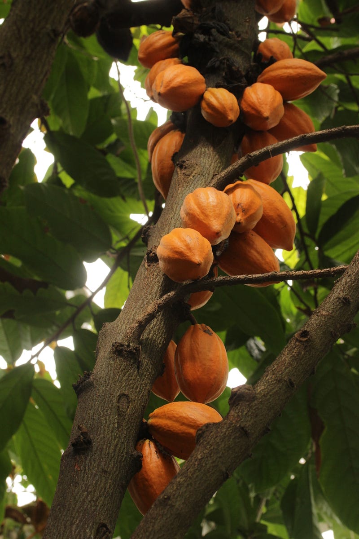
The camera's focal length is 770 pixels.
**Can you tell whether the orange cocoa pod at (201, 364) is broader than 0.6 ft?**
No.

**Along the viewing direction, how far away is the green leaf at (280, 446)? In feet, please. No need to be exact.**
6

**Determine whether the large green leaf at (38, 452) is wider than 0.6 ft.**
No.

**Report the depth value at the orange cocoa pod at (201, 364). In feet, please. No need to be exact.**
4

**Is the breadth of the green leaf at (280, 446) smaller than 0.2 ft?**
No.

